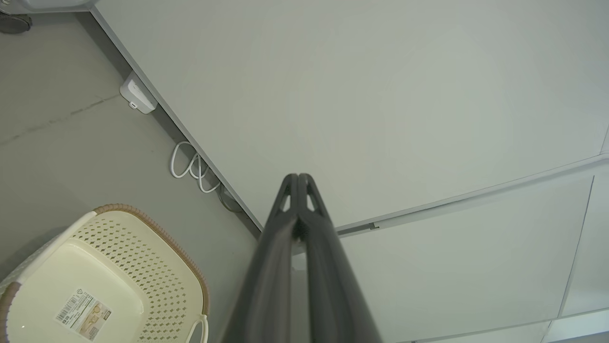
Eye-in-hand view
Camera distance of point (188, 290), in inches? approx. 18.6 in
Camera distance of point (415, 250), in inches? approx. 38.0 in
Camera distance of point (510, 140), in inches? approx. 26.4 in
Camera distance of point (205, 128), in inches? approx. 27.0 in
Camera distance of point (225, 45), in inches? approx. 22.0 in
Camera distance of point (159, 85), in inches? approx. 24.3 in
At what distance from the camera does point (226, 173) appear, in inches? approx. 30.6 in
